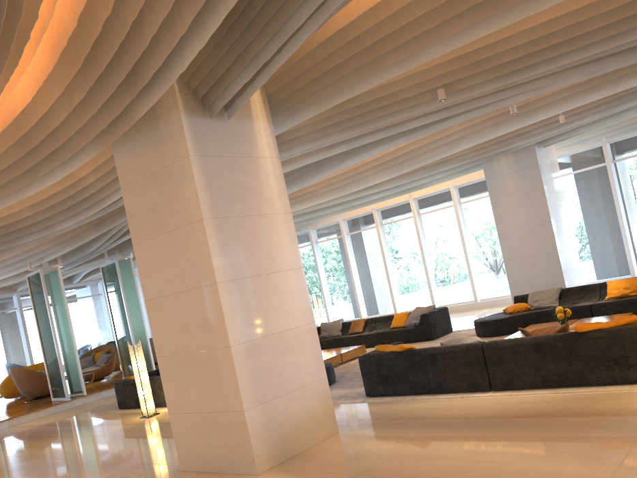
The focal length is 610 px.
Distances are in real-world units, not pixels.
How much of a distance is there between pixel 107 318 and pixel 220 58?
783 inches

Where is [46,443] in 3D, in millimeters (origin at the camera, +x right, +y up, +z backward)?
(-4564, -3436, -10169)

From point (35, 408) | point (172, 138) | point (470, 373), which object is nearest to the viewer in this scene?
point (172, 138)

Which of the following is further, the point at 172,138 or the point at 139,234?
the point at 139,234

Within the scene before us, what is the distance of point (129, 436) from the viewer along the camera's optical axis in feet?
30.0

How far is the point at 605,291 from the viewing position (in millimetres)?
10638

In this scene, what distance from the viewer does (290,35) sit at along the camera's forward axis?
486 cm

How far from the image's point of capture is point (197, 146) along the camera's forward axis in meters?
6.00

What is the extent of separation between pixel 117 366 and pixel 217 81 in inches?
611

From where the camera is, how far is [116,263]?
16.1 meters

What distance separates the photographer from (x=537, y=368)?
6.47 meters

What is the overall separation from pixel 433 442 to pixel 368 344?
7833 mm

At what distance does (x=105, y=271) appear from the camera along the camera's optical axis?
16.6 metres

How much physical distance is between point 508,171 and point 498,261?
3.83m

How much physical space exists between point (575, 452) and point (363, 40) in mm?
4038

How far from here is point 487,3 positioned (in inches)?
206

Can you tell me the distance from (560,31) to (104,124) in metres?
4.86

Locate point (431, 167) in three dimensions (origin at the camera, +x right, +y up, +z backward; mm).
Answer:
(2507, 1570, -13445)

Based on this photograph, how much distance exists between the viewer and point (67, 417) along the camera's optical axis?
12.9 m

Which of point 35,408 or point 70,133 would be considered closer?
point 70,133

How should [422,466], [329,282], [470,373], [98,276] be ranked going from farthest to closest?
[98,276], [329,282], [470,373], [422,466]

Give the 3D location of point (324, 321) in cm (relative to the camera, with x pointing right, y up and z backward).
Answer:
(15, -216, -1584)

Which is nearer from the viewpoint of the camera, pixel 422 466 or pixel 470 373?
pixel 422 466
